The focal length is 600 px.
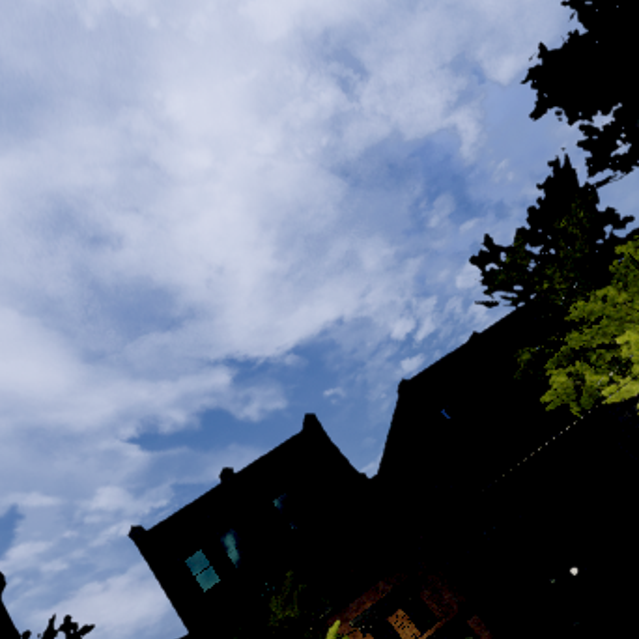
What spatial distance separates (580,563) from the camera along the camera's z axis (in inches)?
1050

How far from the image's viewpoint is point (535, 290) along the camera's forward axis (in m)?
14.4

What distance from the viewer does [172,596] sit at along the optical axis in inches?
963

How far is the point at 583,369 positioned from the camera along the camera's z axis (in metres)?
14.2

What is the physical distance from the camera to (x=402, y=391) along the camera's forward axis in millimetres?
32011

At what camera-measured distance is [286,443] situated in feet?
95.0

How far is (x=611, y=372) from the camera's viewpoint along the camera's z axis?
43.0ft

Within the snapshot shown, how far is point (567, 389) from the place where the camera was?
14.2 meters

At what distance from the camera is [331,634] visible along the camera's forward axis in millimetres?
20824
